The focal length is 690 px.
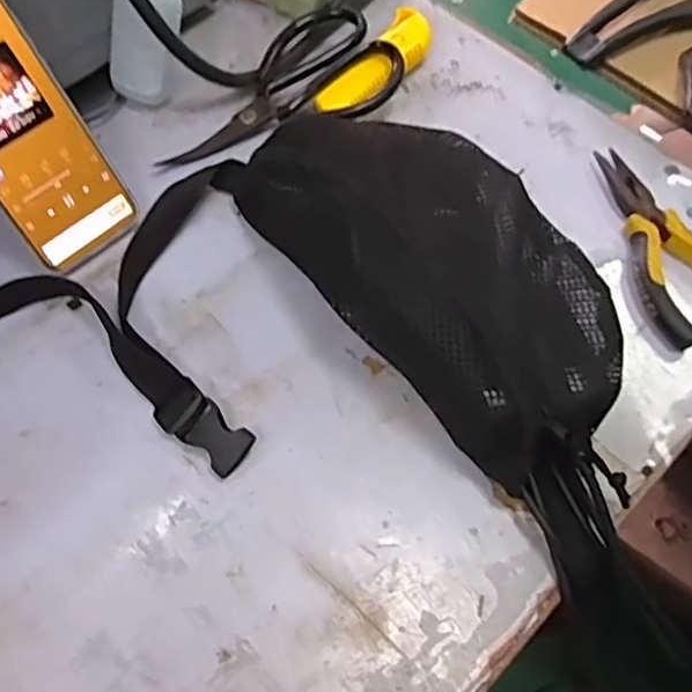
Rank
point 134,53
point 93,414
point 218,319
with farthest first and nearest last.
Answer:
point 134,53 → point 218,319 → point 93,414

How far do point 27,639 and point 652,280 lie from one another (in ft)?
1.405

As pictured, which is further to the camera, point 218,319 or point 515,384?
point 218,319

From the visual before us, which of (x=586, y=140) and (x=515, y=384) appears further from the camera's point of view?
(x=586, y=140)

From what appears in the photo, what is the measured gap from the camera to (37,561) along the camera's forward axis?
0.345m

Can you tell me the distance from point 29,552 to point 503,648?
0.840 ft

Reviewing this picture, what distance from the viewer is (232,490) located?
376 mm

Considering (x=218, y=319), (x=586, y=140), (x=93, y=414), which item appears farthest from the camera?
(x=586, y=140)

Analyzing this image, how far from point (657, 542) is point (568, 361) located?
2.889 feet

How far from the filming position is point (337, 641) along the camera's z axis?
343mm

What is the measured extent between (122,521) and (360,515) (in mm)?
132

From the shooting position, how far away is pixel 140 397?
0.399m

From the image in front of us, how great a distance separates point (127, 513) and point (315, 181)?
213mm

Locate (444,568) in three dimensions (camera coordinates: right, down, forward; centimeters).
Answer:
(5.1, 12.2, 36.8)

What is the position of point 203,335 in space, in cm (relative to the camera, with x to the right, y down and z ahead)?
(-9.1, -0.5, 42.7)

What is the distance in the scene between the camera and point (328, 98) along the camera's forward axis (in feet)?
1.716

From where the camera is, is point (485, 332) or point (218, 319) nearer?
point (485, 332)

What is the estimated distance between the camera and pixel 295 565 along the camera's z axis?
36.0 centimetres

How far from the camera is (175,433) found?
38.5 centimetres

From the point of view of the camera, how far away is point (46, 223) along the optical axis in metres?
0.425

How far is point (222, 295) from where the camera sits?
0.444 meters

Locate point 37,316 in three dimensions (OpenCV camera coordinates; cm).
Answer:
(-19.5, -1.7, 41.8)

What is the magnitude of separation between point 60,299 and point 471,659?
321 millimetres
